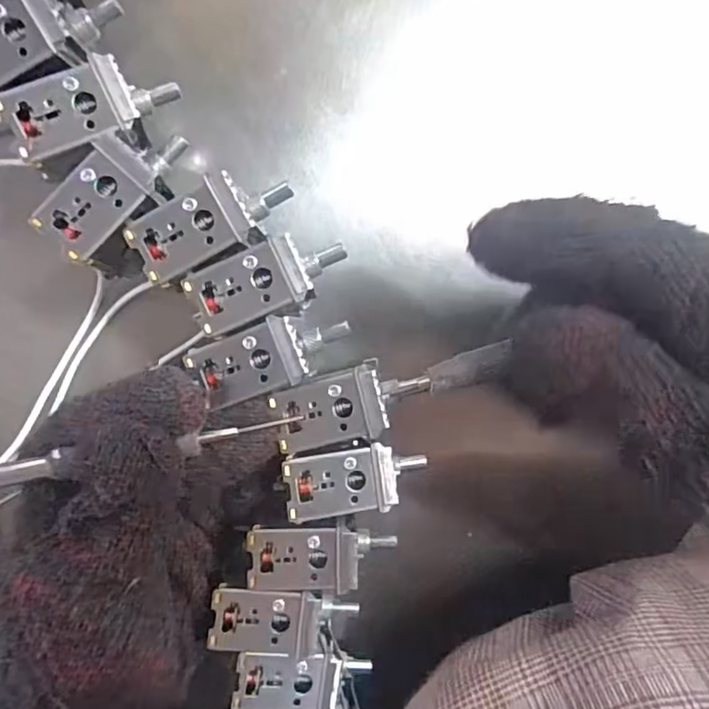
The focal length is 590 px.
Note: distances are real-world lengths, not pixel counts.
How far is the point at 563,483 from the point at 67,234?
22.6 cm

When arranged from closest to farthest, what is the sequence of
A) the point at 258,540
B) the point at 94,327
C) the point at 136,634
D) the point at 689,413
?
the point at 689,413, the point at 136,634, the point at 258,540, the point at 94,327

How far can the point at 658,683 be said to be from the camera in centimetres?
16.3

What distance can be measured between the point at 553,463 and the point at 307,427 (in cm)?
13.2

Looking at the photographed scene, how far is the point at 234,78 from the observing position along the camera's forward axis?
0.413 metres

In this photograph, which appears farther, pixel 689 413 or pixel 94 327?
pixel 94 327

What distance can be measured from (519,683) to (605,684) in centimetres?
2.6

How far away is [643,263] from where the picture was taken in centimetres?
16.0

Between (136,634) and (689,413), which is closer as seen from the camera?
(689,413)

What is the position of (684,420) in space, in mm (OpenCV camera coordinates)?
(89, 18, 158)

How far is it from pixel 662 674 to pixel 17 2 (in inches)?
10.69

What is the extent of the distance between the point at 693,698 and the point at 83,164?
0.772ft

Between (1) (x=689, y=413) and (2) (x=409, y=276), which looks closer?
(1) (x=689, y=413)

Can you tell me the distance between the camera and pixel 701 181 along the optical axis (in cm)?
32.4

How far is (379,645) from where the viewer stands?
28.7 cm

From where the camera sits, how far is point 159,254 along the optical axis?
18.8cm

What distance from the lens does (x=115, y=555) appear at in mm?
173

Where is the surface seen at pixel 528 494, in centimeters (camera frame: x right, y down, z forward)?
(8.2, 6.6, 27.7)

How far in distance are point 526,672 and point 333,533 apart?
7.5 centimetres

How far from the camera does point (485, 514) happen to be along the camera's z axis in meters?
0.287

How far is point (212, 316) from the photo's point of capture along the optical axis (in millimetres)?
190

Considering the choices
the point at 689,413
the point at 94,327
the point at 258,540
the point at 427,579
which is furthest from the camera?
the point at 427,579

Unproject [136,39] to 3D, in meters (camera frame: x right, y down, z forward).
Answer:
(-0.143, -0.206, 0.383)
